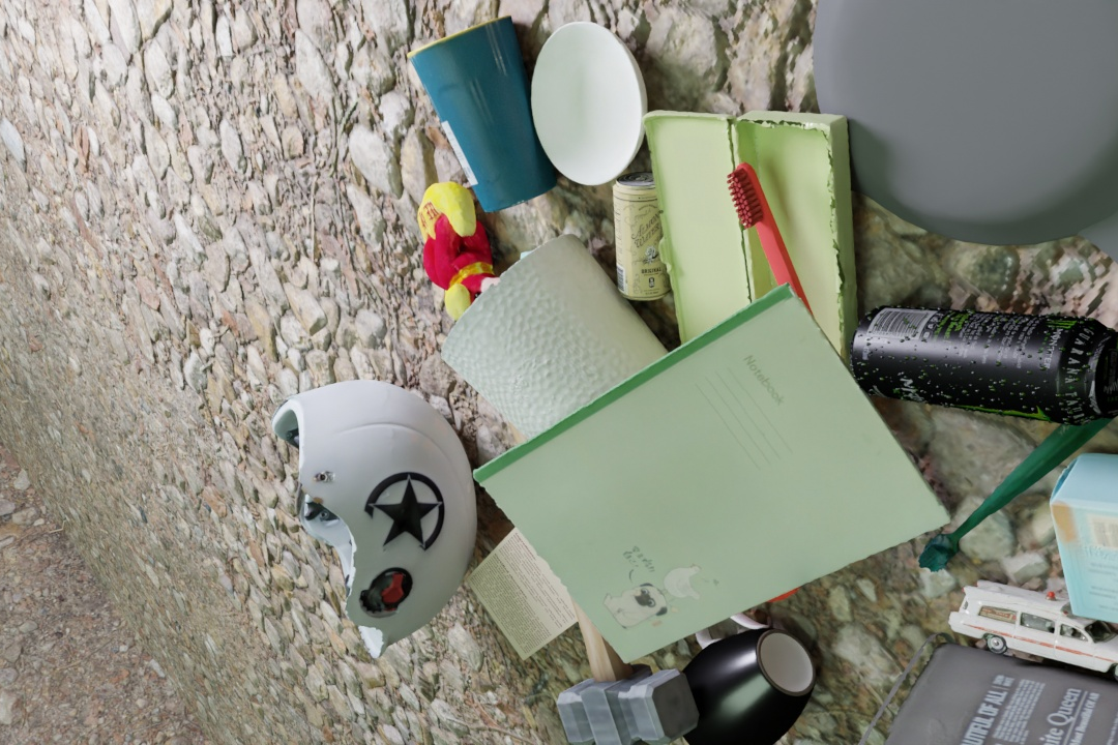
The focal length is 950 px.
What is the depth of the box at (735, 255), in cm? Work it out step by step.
Edges: (844, 117), (844, 359)
Actual span ≈ 14.9 cm
Span in the image = 359 - 117 = 242 px
Depth = focal length × actual span / span in the image = 950 × 14.9 / 242 = 58.5 cm
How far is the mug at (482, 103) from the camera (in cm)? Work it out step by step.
Edges: (457, 33), (521, 203)
Actual span ≈ 13.0 cm
Span in the image = √((521 - 457)² + (203 - 33)²) = 182 px
Depth = focal length × actual span / span in the image = 950 × 13.0 / 182 = 67.9 cm
